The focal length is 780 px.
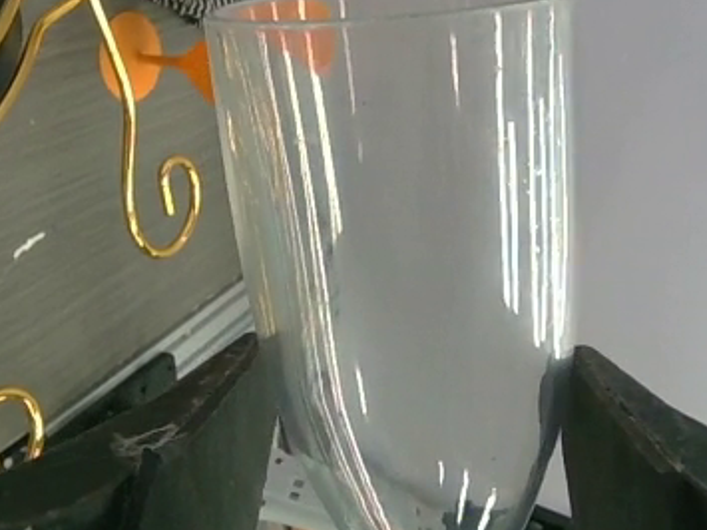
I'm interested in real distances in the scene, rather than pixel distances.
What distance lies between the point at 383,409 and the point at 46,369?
0.60 meters

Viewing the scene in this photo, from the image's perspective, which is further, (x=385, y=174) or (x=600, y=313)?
(x=600, y=313)

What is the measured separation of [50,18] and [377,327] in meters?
0.21

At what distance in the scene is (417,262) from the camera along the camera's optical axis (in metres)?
0.11

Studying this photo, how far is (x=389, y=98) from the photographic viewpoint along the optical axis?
0.10 m

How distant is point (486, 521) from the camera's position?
0.13m

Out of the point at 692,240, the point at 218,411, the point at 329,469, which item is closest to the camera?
the point at 218,411

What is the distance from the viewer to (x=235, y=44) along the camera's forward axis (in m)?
0.10

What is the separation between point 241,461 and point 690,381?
74.2cm

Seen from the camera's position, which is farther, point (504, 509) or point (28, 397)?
point (28, 397)

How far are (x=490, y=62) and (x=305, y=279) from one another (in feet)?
0.13

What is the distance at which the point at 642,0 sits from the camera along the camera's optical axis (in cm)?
65.5

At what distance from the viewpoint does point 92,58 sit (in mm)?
633

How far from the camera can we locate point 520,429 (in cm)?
12.2

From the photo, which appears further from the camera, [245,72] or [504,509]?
[504,509]

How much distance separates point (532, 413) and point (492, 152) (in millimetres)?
44

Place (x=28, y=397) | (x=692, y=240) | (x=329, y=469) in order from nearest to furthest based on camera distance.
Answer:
(x=329, y=469), (x=28, y=397), (x=692, y=240)

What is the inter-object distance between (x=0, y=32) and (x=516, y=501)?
19.6cm

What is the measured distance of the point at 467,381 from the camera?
0.12m

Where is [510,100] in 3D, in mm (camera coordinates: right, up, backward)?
(21, 22, -101)

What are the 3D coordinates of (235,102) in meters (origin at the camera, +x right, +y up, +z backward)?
(-0.016, 0.022, -0.109)

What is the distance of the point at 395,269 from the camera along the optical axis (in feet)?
0.36

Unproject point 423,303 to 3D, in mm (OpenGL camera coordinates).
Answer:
(10, -6, -111)
